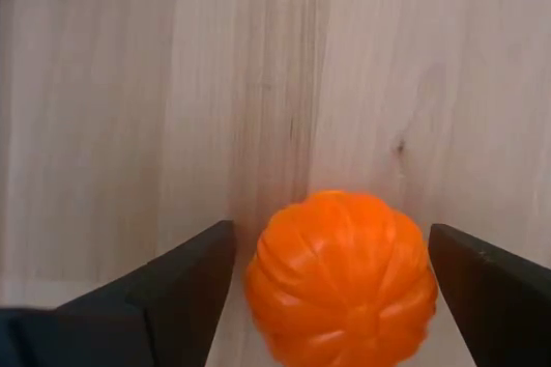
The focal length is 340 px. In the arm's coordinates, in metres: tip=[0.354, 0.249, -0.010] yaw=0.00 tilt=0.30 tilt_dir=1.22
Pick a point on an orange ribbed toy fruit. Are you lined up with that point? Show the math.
Orange ribbed toy fruit: at (340, 280)
Spot straight below the gripper: (337, 241)
Offset right in the image ≈ -0.006 m
Offset up in the image ≈ -0.001 m
Image right, in the arm's axes = (cos(yaw), sin(yaw)) = (cos(0.00), sin(0.00)) = (1.000, 0.000)
Image up, in the arm's axes = (-sin(yaw), cos(yaw)) = (0.000, 1.000)
Move = offset right × image right + offset up × image up = -0.006 × (1.000, 0.000) + (-0.001) × (0.000, 1.000) = (-0.006, -0.001) m
Target = tip + move = (0.354, 0.249) + (-0.006, -0.001) = (0.348, 0.248) m
Distance to move = √((-0.006)² + (-0.001)²) = 0.006 m
Lined up (within 0.02 m)? 0.006 < 0.02, so yes
